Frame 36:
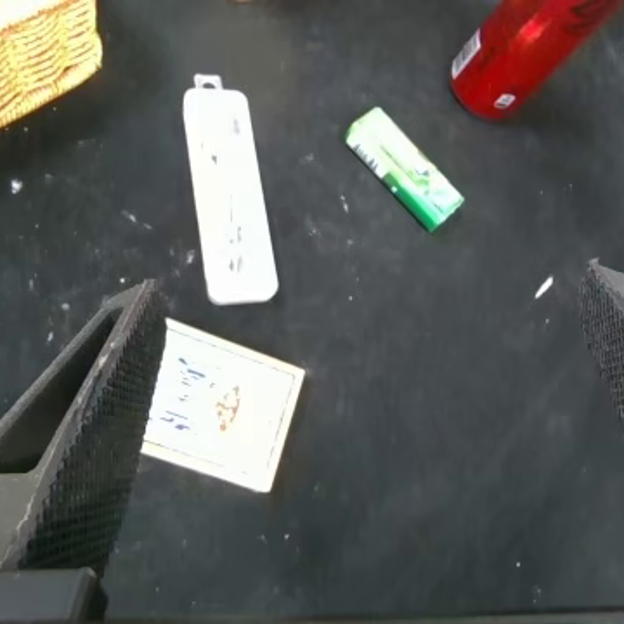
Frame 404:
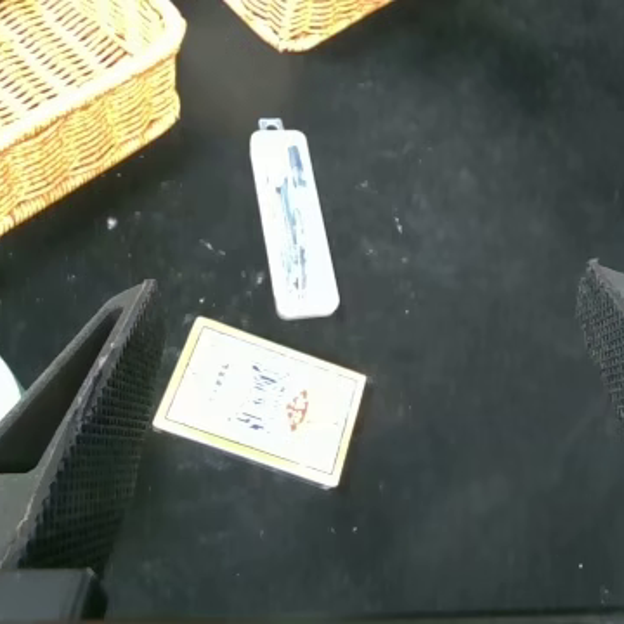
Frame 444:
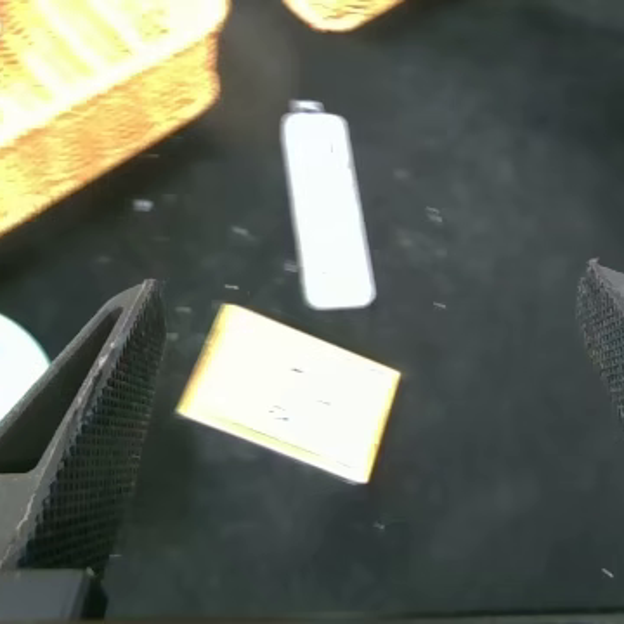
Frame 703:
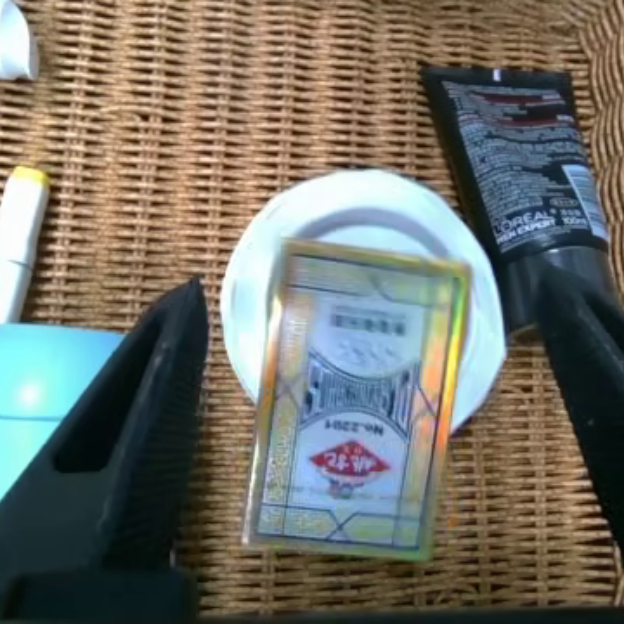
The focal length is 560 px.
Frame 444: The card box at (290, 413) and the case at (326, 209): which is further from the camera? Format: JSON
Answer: {"result": "case"}
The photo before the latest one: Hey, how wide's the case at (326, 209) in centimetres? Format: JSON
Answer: {"result_cm": 4}
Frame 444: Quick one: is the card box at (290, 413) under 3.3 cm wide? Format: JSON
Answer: {"result": false}
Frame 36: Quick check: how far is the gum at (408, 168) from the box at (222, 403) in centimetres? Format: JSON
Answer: {"result_cm": 18}
